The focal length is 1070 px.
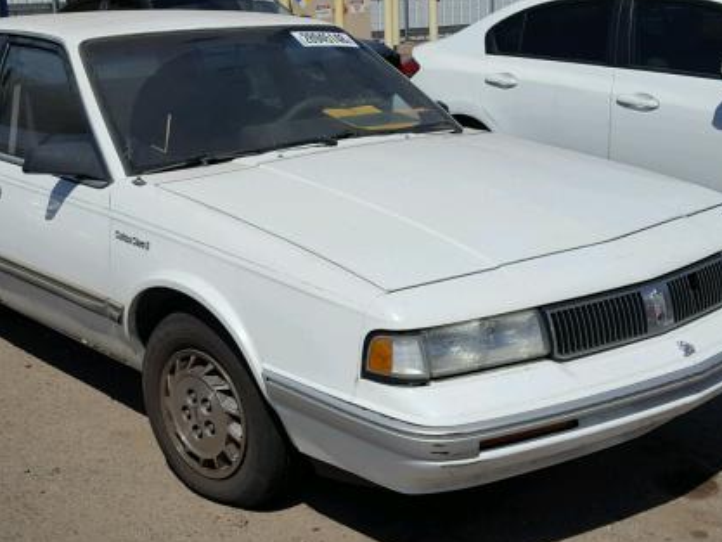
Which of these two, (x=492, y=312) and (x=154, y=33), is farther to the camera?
(x=154, y=33)

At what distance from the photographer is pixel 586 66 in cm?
644

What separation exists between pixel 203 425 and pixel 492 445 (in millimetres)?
1141

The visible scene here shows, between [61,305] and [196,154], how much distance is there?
856 mm

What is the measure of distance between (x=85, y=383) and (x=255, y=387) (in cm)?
178

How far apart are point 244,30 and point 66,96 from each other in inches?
32.8

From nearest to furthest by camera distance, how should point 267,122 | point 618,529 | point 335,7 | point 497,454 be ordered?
point 497,454 < point 618,529 < point 267,122 < point 335,7

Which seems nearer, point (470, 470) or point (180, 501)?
point (470, 470)

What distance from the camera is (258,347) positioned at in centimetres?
323

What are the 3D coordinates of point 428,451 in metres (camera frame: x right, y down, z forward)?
(0.18, 0.48, 2.85)

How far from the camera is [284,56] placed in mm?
4506

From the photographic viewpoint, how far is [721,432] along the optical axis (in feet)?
13.8

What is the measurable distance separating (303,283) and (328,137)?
1290 mm

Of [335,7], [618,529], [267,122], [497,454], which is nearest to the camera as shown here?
[497,454]

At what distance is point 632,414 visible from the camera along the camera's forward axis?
10.3ft

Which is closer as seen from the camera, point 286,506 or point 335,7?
point 286,506

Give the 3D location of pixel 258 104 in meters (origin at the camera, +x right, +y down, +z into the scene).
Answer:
(-0.41, -0.67, 4.26)

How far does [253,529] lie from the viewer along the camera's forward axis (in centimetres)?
354

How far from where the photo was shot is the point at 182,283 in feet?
11.4

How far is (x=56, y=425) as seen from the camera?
4411 millimetres

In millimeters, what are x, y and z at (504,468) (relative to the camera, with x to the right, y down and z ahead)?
(397, 546, 2993)

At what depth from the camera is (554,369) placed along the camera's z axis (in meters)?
3.04

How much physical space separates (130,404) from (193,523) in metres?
1.14
